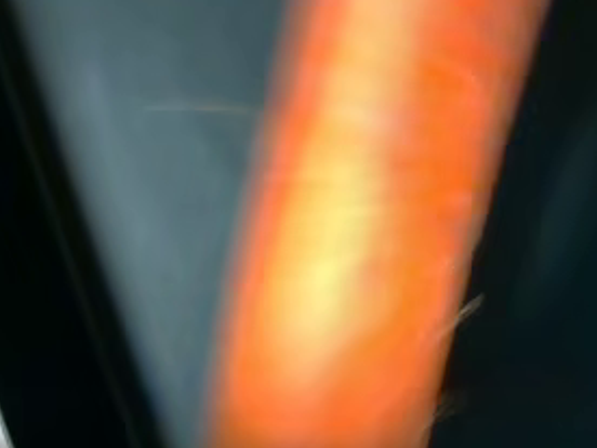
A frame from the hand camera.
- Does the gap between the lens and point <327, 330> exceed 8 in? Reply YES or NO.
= NO
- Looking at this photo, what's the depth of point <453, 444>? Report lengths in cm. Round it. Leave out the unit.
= 17
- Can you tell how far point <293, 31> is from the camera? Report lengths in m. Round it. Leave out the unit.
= 0.17
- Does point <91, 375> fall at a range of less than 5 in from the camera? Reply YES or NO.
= NO
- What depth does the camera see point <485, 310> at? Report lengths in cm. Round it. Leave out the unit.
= 17
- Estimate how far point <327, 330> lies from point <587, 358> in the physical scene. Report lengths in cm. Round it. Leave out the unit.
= 11
